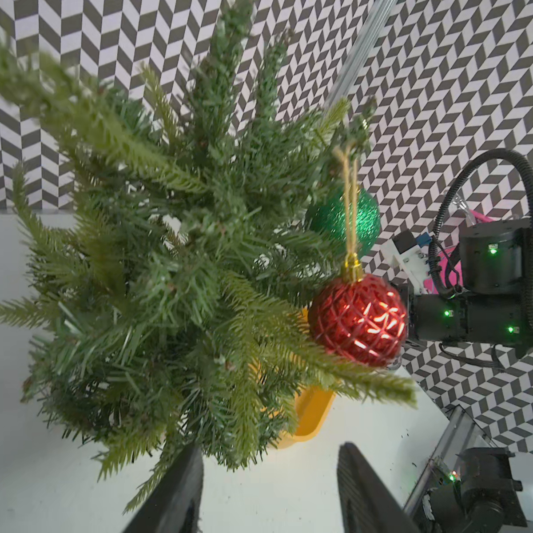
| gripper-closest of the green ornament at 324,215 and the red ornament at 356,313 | The red ornament. |
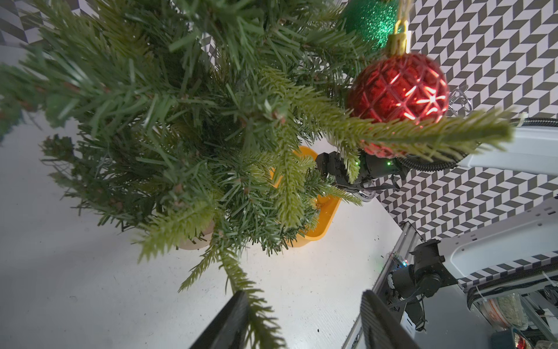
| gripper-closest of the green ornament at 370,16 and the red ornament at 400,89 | The red ornament. |
